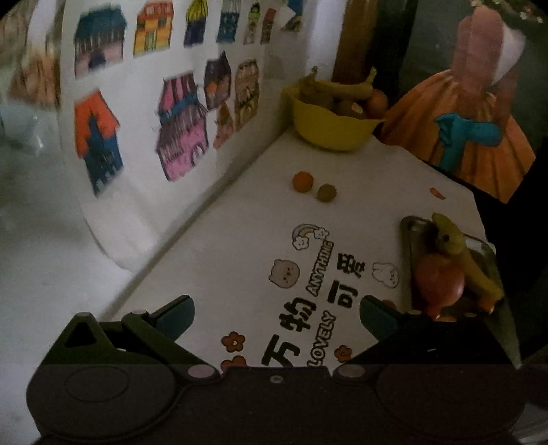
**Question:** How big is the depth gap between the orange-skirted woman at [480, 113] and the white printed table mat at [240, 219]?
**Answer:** about 8.5in

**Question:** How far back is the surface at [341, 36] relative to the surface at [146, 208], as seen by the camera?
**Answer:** about 8.4in

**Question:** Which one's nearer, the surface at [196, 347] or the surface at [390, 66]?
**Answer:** the surface at [196, 347]

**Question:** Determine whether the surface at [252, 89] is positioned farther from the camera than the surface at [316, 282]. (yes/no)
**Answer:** yes

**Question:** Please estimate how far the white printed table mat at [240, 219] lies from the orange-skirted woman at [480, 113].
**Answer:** about 32.5in

